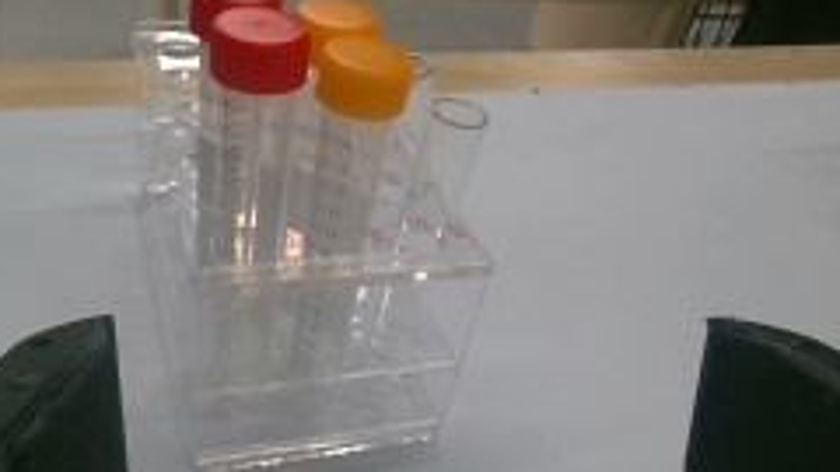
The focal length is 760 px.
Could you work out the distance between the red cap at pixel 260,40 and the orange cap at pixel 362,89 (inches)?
0.9 inches
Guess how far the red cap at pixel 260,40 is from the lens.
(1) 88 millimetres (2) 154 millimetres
2
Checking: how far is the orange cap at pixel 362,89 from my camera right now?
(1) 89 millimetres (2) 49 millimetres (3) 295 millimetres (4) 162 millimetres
4
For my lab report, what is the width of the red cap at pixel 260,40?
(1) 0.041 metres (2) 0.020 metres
2
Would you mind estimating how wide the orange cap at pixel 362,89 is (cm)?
2.0 centimetres
